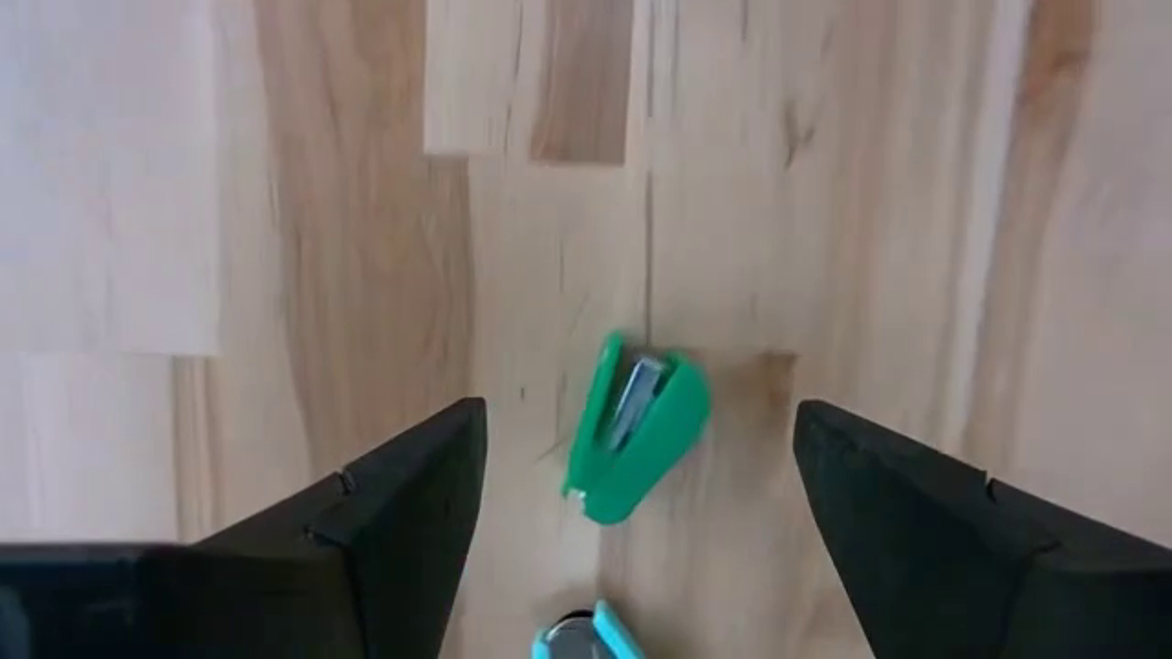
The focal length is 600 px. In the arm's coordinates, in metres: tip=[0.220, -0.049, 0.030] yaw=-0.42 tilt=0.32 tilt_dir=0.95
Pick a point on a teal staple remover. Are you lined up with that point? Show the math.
Teal staple remover: at (649, 401)
Where the gripper would land: (625, 410)
Gap right in the image ≈ 0.006 m
Gap up in the image ≈ 0.002 m
Image right, in the arm's axes = (cos(yaw), sin(yaw)) = (cos(-0.42), sin(-0.42)) = (0.913, -0.408)
Image up, in the arm's axes = (-sin(yaw), cos(yaw)) = (0.408, 0.913)
Move = gap right × image right + gap up × image up = 0.006 × (0.913, -0.408) + 0.002 × (0.408, 0.913) = (0.006, -0.001) m
New position = tip + move = (0.220, -0.049) + (0.006, -0.001) = (0.226, -0.050) m
Length of the move = √(0.006² + (-0.001)²) = 0.006 m
Lined up (within 0.02 m)? 0.006 < 0.02, so yes
